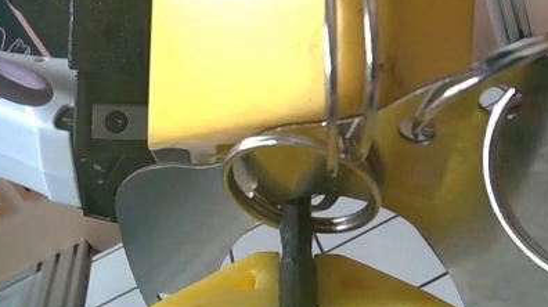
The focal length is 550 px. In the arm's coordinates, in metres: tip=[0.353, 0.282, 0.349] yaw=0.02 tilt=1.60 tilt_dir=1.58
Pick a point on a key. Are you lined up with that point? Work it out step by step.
Key: pixel (296, 250)
Going straight down, the gripper lands at: (300, 288)
Offset right in the image ~ 0.006 m
Offset up in the image ~ -0.011 m, after correcting for the viewing angle (in raw pixels, the point is above the landing spot)
Image right, in the arm's axes = (cos(yaw), sin(yaw)) = (cos(0.02), sin(0.02)) = (1.000, 0.020)
Image up, in the arm's axes = (-sin(yaw), cos(yaw)) = (-0.020, 1.000)
Move = offset right * image right + offset up * image up = 0.006 * (1.000, 0.020) + (-0.011) * (-0.020, 1.000) = (0.006, -0.011) m
Goal = tip + move = (0.353, 0.282) + (0.006, -0.011) = (0.359, 0.271) m
Length of the move = sqrt(0.006**2 + (-0.011)**2) = 0.013 m
Lined up (within 0.02 m)? 0.013 < 0.02, so yes
